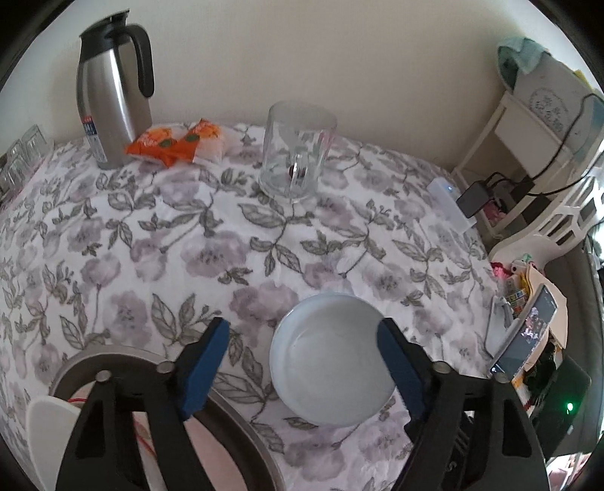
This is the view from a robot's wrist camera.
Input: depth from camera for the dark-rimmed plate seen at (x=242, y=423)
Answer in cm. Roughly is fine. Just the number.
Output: 13
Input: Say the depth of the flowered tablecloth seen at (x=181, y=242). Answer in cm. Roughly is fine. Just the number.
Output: 25
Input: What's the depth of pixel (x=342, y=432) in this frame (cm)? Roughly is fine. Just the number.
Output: 18
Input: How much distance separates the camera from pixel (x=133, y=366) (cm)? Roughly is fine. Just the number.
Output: 13
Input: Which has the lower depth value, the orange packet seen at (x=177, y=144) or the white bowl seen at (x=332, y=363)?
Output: white bowl
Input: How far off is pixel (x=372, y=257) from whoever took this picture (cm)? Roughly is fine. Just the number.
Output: 28
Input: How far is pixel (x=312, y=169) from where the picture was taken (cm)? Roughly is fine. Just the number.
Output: 26
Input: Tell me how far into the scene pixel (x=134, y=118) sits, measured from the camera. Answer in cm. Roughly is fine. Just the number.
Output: 24
